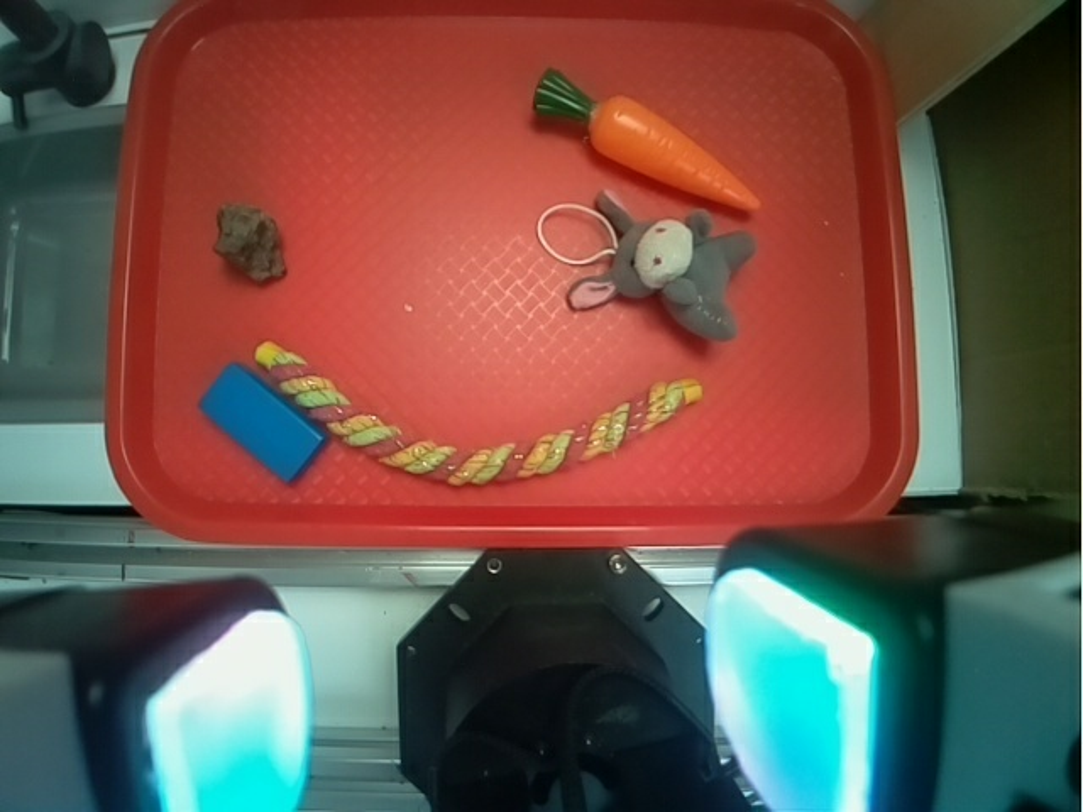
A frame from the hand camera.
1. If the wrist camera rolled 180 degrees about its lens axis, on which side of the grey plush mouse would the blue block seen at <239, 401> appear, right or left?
right
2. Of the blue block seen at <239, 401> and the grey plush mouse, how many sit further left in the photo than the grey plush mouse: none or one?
one
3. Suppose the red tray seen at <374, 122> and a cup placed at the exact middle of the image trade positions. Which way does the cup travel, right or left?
left
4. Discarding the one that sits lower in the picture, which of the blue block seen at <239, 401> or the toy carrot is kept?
the toy carrot
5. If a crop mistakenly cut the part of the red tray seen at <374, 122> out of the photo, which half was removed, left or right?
left
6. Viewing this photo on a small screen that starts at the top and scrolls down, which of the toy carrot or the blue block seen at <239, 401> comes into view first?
the toy carrot
